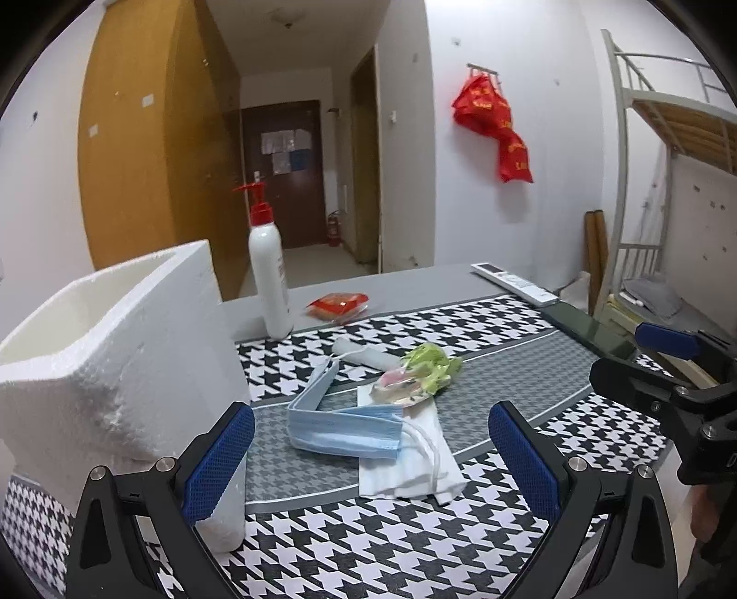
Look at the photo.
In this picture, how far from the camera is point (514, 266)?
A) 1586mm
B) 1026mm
A)
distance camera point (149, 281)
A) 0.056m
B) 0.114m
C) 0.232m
B)
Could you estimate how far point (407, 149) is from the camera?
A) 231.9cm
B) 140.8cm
B)
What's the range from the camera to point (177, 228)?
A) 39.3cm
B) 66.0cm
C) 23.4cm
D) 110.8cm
D)
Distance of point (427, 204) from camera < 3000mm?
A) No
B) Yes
B)
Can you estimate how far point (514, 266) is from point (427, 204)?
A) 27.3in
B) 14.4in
A)
